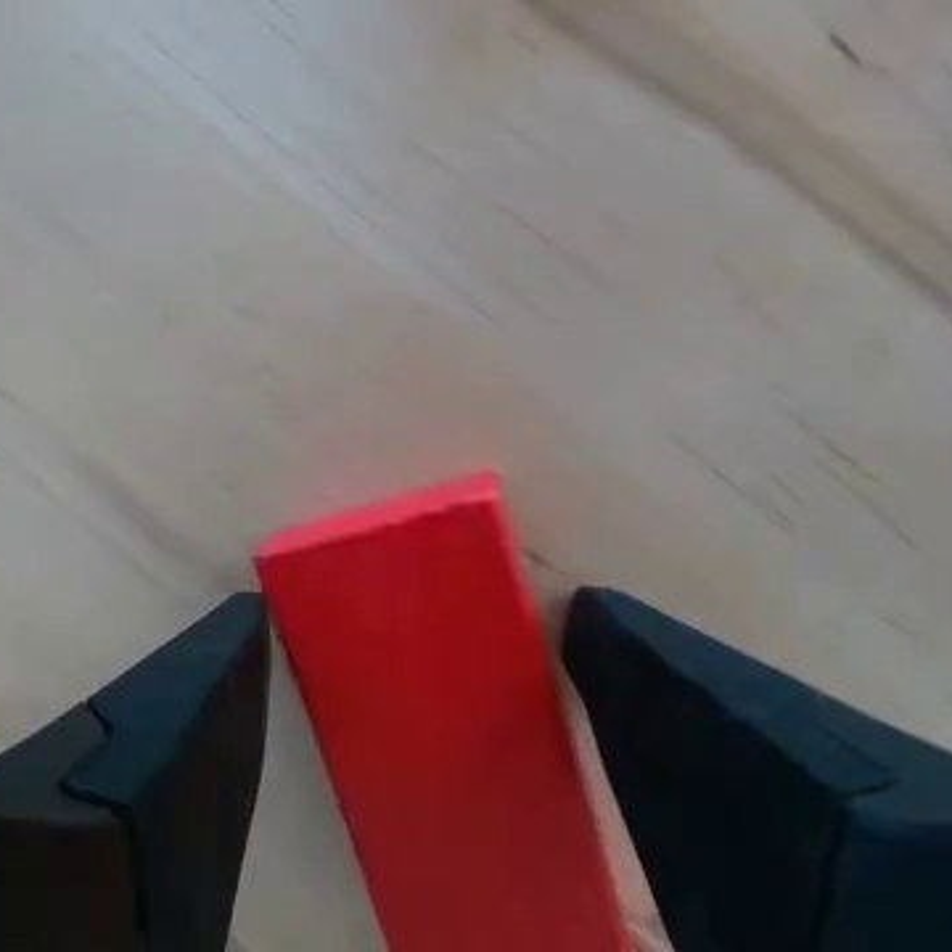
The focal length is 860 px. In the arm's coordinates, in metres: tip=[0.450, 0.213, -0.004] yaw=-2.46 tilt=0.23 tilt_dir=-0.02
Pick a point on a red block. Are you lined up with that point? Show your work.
Red block: at (405, 612)
Going straight down, the gripper lands at: (444, 623)
Gap right in the image ≈ -0.003 m
Gap up in the image ≈ 0.005 m
Image right, in the arm's axes = (cos(yaw), sin(yaw)) = (cos(-2.46), sin(-2.46)) = (-0.777, -0.630)
Image up, in the arm's axes = (-sin(yaw), cos(yaw)) = (0.630, -0.777)
Move = gap right × image right + gap up × image up = -0.003 × (-0.777, -0.630) + 0.005 × (0.630, -0.777) = (0.005, -0.002) m
New position = tip + move = (0.450, 0.213) + (0.005, -0.002) = (0.455, 0.211) m
Length of the move = √(0.005² + (-0.002)²) = 0.005 m
Lined up (within 0.02 m)? 0.005 < 0.02, so yes
